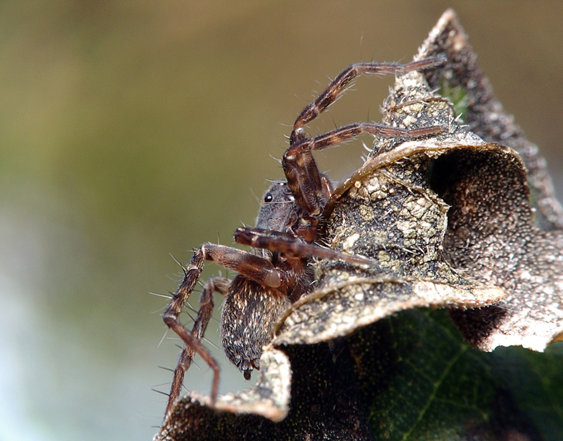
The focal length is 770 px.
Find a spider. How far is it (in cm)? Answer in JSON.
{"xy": [275, 244], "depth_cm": 3.0}
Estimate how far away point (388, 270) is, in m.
0.03
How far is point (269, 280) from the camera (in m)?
0.03
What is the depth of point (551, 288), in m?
0.03
